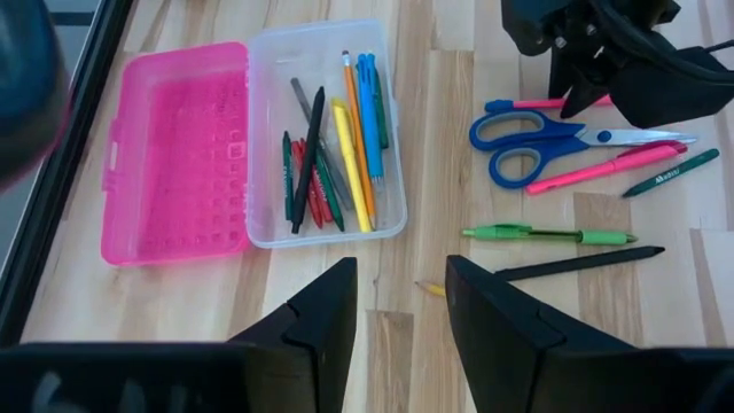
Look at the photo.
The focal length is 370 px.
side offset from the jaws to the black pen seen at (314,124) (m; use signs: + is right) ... -0.063
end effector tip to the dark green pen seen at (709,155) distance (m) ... 0.355
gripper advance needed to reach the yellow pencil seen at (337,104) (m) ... 0.271
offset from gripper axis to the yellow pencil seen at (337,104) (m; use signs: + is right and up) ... -0.042, +0.029
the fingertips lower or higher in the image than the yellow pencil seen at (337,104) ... lower
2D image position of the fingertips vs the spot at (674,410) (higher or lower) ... higher
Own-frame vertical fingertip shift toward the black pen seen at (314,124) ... up
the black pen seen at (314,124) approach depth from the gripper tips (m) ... 0.262
